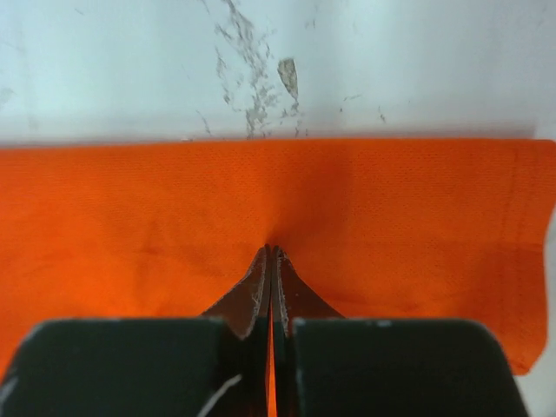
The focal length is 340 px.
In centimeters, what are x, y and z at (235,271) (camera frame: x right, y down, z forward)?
(-1.8, 2.8, 15.3)

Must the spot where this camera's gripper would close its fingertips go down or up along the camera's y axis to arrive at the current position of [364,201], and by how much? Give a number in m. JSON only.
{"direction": "up", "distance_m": 0.024}

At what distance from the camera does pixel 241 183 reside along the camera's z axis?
0.470 feet

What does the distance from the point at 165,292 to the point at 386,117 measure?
0.12m

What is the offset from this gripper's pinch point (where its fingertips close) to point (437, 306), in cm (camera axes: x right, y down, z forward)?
(7.4, 2.2, 0.1)

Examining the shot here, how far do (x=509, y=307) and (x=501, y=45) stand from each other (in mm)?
108

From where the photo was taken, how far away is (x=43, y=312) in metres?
0.17

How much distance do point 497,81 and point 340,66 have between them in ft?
0.20

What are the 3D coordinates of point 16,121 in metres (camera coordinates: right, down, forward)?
(-0.115, -0.039, 0.148)

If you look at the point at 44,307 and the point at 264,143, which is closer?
the point at 264,143

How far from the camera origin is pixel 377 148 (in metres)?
0.14

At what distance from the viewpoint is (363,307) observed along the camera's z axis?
0.15 metres

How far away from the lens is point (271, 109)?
14.0 cm

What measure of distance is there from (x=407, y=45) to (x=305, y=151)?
56mm

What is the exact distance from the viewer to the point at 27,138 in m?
0.15

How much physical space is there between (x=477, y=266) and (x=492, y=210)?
0.082ft

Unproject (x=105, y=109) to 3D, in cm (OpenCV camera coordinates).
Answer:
(-7.3, -4.3, 14.4)

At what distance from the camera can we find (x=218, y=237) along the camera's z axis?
15.0 centimetres

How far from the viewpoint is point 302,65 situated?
0.14 m

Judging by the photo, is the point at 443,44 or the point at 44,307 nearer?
the point at 443,44

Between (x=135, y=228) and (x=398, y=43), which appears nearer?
(x=398, y=43)

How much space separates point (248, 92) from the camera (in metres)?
0.14

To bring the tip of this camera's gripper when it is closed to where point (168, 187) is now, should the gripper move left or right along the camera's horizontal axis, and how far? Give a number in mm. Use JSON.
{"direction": "left", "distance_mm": 44}

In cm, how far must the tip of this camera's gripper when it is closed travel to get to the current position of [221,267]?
2.3
